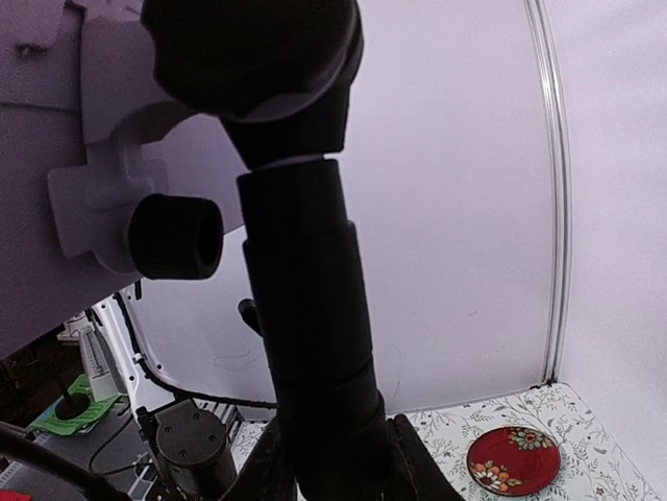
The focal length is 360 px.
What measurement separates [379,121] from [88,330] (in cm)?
89.9

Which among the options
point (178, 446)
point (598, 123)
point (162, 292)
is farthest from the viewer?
point (162, 292)

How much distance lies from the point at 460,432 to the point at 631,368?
0.325m

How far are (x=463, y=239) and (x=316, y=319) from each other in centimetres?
61.5

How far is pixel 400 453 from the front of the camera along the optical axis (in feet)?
0.237

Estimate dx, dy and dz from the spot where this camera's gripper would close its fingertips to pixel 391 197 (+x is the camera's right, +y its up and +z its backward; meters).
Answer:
(0.099, 0.142, -0.529)

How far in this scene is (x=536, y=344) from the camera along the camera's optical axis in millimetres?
672

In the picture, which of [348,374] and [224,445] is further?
[224,445]

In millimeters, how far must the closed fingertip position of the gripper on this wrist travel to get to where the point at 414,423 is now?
620

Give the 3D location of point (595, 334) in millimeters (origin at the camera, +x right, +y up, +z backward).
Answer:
(477, -157, -516)

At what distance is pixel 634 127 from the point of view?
359 millimetres

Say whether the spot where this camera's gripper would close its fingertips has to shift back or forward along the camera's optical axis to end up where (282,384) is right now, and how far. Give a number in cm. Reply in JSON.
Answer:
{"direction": "back", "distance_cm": 2.2}

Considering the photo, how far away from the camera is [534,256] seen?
0.628 m

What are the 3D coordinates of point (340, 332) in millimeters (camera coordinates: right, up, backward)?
(1, -16, -67)

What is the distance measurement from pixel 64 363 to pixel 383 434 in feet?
4.721

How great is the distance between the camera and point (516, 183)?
1.961 feet

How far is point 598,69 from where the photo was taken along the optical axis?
1.320 feet

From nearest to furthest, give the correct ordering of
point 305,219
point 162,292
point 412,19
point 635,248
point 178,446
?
point 305,219 < point 178,446 < point 635,248 < point 412,19 < point 162,292

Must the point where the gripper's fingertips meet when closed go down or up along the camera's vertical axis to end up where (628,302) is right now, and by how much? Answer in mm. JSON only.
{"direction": "down", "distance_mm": 31}

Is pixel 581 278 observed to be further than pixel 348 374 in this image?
Yes

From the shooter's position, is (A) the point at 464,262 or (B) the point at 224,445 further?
(A) the point at 464,262

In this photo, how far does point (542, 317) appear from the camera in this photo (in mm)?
657

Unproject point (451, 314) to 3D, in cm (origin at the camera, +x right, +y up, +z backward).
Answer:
(23.0, -13.0, -66.7)

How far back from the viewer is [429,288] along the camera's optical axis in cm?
65.8

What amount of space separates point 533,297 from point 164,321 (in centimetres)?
79.8

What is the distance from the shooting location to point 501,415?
581 mm

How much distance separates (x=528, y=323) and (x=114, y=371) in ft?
3.210
